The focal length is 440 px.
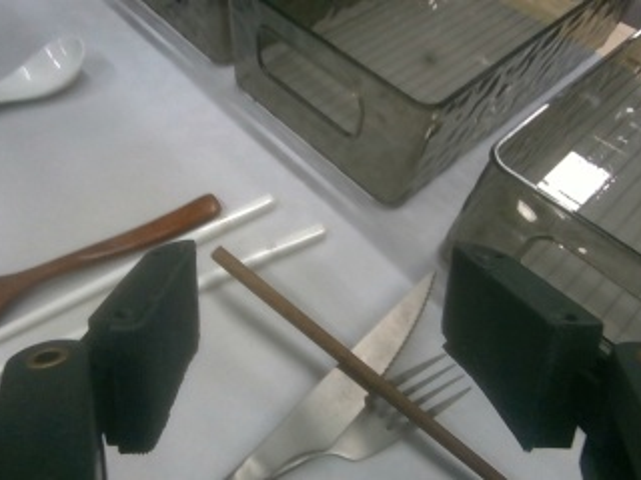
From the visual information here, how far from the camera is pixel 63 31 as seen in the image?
1.056ft

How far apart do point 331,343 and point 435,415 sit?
5.4cm

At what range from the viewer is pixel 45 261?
219 millimetres

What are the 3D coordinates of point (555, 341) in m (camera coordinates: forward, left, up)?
(0.070, -0.036, -0.016)

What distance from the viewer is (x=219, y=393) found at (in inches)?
7.62

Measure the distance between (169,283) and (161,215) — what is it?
0.578ft

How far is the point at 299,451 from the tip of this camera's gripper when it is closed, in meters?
0.10

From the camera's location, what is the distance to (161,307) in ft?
0.24

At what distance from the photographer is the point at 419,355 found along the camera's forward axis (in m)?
0.21

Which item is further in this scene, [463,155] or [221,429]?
[463,155]

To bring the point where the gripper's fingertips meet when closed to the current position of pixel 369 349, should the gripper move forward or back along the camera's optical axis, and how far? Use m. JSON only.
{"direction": "forward", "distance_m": 0.081}

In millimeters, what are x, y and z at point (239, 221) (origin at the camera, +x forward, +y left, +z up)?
(242, 46, 11)

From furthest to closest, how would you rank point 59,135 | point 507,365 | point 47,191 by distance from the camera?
point 59,135 → point 47,191 → point 507,365

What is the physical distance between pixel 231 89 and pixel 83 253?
0.15m

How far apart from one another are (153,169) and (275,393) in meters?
0.15

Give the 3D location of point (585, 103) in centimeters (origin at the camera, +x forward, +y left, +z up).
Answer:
(26.8, -15.4, 8.0)

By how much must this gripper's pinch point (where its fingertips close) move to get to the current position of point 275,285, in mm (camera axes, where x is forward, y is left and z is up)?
(112, 22, -15)

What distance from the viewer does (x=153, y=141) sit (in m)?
0.27

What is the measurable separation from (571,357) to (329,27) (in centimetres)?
32.3

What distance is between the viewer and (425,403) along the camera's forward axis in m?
0.20

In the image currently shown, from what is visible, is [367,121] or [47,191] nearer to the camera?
[367,121]

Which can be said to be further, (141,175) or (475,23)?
(475,23)

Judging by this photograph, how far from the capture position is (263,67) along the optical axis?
0.862ft

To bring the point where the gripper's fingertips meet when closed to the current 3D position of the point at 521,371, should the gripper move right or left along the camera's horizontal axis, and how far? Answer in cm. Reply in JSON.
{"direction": "right", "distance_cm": 3.6}

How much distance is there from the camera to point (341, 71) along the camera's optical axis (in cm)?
21.3

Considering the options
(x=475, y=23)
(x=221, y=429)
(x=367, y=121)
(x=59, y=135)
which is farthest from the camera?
(x=475, y=23)

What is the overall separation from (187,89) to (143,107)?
0.110 feet
